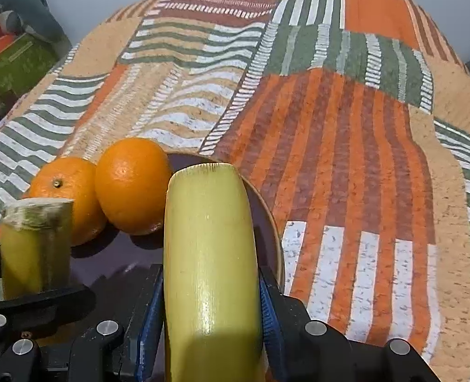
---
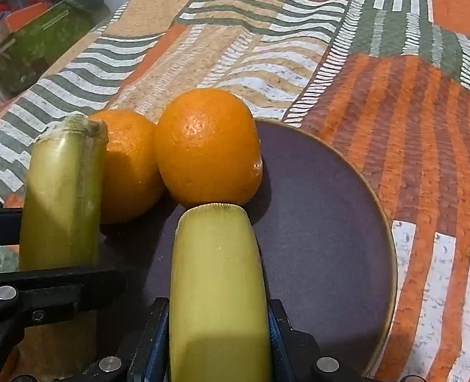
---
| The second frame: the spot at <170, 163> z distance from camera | 13cm |
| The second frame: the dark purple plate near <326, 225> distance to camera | 14cm |
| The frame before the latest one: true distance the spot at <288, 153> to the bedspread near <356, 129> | 7cm |
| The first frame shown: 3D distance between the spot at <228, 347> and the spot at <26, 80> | 155cm |
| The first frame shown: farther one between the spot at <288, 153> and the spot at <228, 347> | the spot at <288, 153> |
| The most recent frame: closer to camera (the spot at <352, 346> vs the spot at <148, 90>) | the spot at <352, 346> |
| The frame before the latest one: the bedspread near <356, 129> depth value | 23cm |
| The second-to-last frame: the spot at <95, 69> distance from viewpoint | 36cm |
